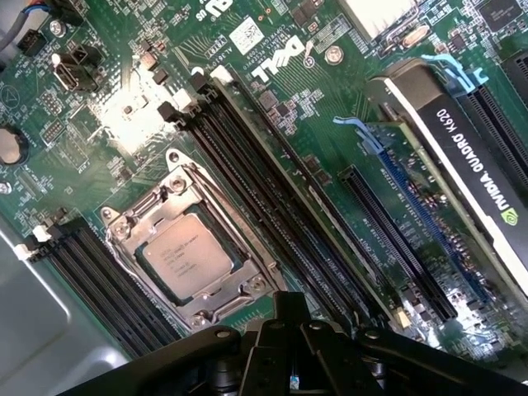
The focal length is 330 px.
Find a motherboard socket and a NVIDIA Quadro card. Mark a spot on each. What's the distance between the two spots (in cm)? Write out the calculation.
Motherboard socket: at (178, 247), depth ≈ 17.7 cm
NVIDIA Quadro card: at (470, 157), depth ≈ 8.4 cm
Gap in the image plane ≈ 10.7 cm
Depth gap = 17.7 - 8.4 = 9.3 cm
Straight-line distance = sqrt(gap in the image plane^2 + depth gap^2) = sqrt(10.7^2 + 9.3^2) = 14.2 cm
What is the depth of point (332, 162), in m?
0.160
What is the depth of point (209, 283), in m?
0.181
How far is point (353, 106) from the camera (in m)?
0.151
